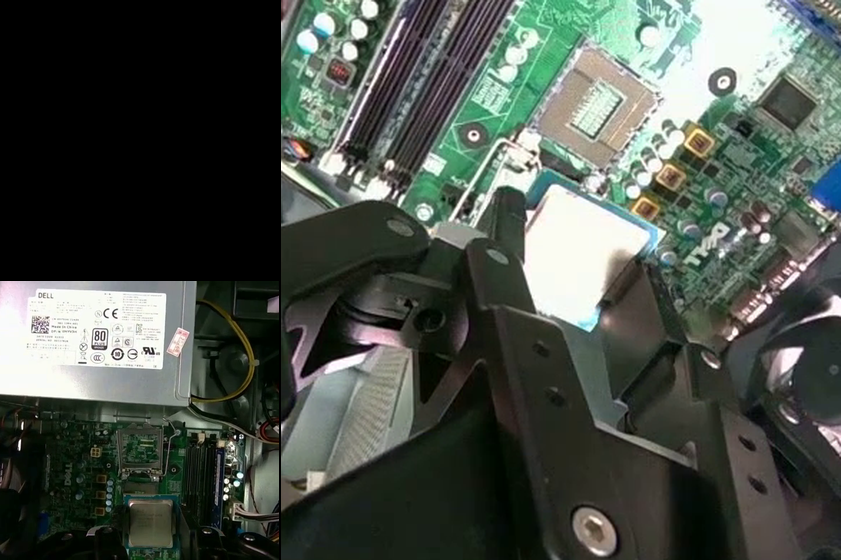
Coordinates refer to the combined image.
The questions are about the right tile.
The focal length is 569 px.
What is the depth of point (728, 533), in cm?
7.5
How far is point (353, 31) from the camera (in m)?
0.209
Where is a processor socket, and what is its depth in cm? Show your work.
Position in the image: (598, 102)
Edges: (569, 149), (624, 67)
Size in pixels = √((624 - 569)² + (149 - 67)²) = 99 px
Physical size ≈ 3.9 cm
Distance = focal length · physical size / size in pixels = 569 · 3.9 / 99 = 22.4 cm
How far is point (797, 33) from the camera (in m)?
0.222
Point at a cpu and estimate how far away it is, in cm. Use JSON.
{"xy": [584, 246], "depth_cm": 15.1}
